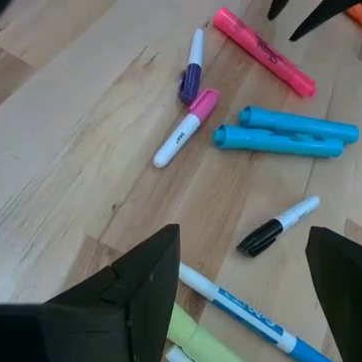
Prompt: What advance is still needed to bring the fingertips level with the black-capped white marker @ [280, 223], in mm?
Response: Ignoring sideways offset, the black-capped white marker @ [280, 223] is ahead of the fingertips along the approach axis by 115 millimetres.

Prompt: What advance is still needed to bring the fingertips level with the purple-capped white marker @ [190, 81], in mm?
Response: Ignoring sideways offset, the purple-capped white marker @ [190, 81] is ahead of the fingertips along the approach axis by 179 millimetres.

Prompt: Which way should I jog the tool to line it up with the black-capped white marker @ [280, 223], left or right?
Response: To reach the black-capped white marker @ [280, 223], the hand has to go right.

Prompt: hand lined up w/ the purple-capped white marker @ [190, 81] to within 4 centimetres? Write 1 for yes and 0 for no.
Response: 0

